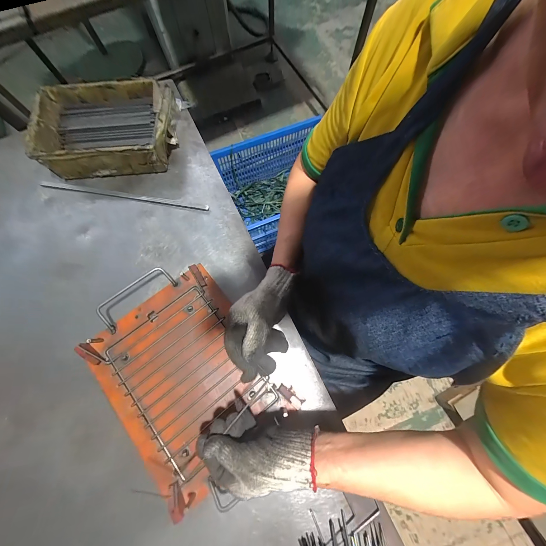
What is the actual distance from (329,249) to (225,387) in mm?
285

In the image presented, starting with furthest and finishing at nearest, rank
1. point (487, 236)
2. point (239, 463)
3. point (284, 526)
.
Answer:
point (284, 526)
point (239, 463)
point (487, 236)

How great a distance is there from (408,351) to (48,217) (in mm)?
685

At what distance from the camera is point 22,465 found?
365 mm

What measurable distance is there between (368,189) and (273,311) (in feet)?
0.60

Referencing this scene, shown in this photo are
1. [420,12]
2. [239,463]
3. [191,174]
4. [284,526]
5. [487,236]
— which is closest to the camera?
[487,236]

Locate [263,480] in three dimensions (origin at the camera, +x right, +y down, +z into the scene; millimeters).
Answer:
(-11, 227, 261)

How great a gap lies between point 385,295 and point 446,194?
0.11 metres

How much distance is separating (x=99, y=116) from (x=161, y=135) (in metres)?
0.19

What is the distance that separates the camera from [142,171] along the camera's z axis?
507 millimetres

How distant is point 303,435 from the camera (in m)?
0.29

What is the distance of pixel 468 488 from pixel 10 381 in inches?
25.72

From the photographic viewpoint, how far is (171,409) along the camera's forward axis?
0.39 metres

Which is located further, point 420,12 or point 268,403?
point 268,403

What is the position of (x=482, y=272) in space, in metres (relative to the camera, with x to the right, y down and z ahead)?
(0.154, 0.000, 0.175)

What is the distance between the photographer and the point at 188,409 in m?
0.39

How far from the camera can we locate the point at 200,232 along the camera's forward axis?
489 millimetres

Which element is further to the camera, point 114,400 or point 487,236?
point 114,400

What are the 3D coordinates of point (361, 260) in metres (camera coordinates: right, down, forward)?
(0.097, -0.013, 0.263)

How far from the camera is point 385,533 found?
362 mm

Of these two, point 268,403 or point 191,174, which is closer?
point 268,403

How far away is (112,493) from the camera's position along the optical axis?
14.35 inches

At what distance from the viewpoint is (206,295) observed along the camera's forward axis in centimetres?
44.1
